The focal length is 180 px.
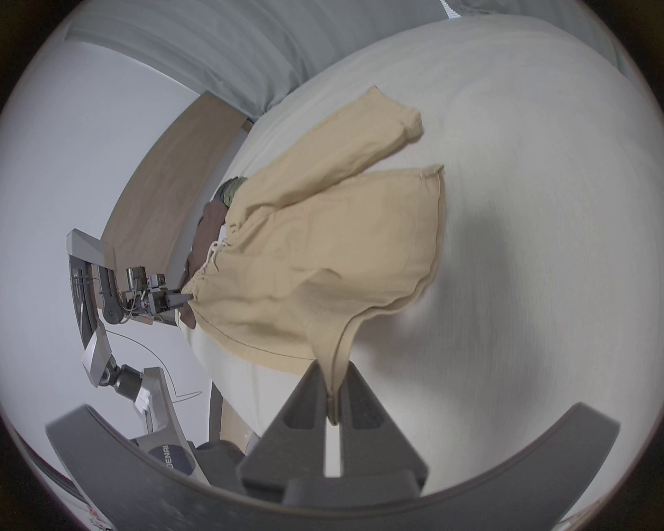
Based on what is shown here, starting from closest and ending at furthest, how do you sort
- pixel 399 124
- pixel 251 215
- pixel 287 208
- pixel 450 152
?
1. pixel 450 152
2. pixel 399 124
3. pixel 287 208
4. pixel 251 215

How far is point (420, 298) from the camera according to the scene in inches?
5.11

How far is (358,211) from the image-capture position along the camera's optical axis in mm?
195

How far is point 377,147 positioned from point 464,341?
214mm

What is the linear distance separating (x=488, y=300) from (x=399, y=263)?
75 mm

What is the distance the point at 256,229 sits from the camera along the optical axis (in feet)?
0.997

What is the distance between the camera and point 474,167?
12.4cm

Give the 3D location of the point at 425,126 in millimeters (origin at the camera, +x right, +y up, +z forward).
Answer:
(116, 172, 170)

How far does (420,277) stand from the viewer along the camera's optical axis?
129 mm

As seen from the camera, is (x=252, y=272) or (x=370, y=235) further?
(x=252, y=272)

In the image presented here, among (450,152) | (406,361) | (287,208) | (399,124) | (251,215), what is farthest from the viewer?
(251,215)

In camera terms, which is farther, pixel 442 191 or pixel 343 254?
pixel 343 254

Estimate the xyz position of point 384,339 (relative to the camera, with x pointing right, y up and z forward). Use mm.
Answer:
(44, -59, 137)

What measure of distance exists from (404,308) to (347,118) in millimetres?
308

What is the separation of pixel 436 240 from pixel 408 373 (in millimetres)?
106

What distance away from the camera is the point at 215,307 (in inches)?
10.75

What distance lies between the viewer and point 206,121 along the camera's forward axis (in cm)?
81.7

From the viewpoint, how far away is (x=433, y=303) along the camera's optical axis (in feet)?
0.402

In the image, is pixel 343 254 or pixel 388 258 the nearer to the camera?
pixel 388 258

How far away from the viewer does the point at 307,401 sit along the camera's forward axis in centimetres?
6.1

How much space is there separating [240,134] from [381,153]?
134.2 centimetres

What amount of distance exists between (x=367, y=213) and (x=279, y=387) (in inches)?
8.90

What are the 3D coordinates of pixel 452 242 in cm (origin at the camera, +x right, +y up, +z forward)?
(9.7, 1.9, 12.5)
